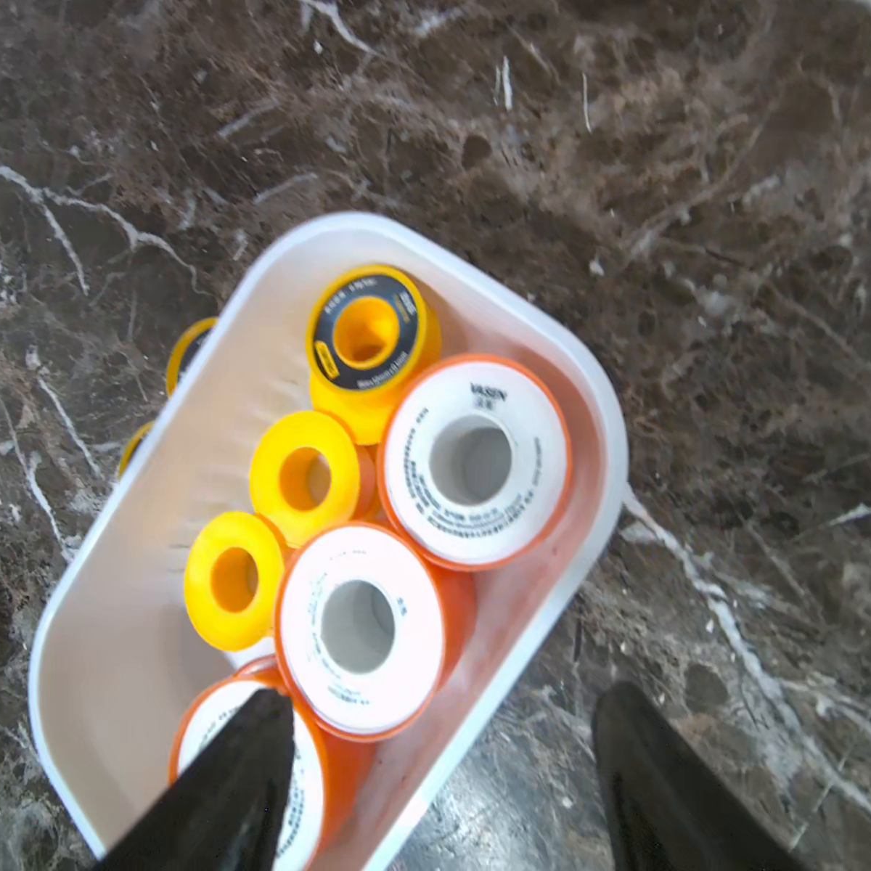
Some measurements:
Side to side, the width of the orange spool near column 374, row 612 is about 72 mm.
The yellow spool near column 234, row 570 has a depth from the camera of 234 mm.
